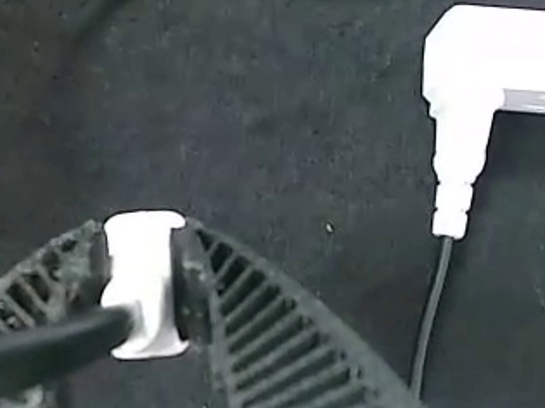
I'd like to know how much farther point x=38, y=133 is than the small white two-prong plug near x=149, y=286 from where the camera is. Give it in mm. 88 mm
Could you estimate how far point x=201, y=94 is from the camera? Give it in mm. 219 mm
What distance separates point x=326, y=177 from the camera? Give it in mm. 216 mm
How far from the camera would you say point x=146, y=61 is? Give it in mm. 221 mm
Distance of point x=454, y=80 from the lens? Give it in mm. 202 mm
